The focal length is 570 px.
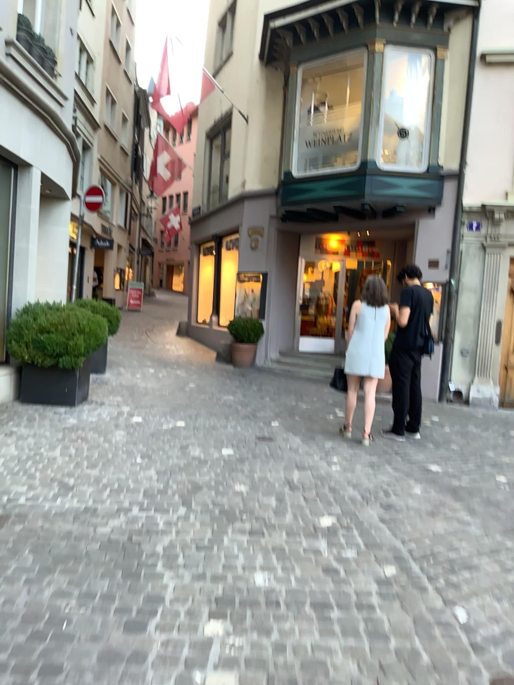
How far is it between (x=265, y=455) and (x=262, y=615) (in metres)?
2.45

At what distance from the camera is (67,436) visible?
4828 millimetres

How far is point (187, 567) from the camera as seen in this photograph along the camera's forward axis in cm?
278

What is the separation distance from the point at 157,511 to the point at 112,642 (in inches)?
52.0

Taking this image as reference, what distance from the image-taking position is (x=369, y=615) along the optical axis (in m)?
2.48

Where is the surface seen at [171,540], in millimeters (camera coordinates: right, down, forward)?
(-453, 1101, 3074)

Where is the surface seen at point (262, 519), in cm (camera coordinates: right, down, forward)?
(4, 112, 348)

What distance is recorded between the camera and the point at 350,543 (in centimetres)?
322

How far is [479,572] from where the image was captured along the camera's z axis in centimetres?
296

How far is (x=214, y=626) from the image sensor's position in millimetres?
2307

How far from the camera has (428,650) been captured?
7.37 feet

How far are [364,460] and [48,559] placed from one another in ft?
9.58

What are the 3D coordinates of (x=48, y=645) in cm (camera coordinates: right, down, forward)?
(-76, 114, 211)

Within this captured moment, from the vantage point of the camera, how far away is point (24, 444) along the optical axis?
4516 mm

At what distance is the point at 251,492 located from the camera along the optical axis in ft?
12.9
